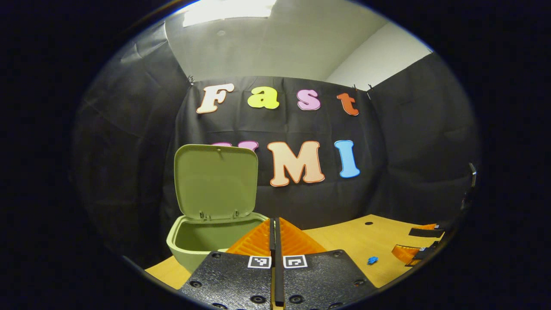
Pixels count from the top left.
(1) Does pixel <382, 185> appear closer to the camera than pixel <340, 111> in this picture?
Solution: Yes
(2) Distance from pixel <282, 162> to pixel <329, 146>?
Solution: 33.5 cm
(3) From where this photo was taken, how far away is pixel <343, 80>?
Solution: 140.8 cm
(4) Could you tell me how far apart pixel <382, 185> and pixel <195, 122> really are?
Solution: 140.4 cm
(5) What depth would a depth sensor at the camera report for pixel <282, 162>?
Solution: 77.8 cm
(6) How far off is pixel <327, 145> from whoever took this picture?
Solution: 82.9 cm
(7) Estimate the camera's range to pixel <329, 146>.
Solution: 82.8 cm
(8) Tell me how far into the scene pixel <195, 122> sits, measured from the camera.
Solution: 79.9 cm
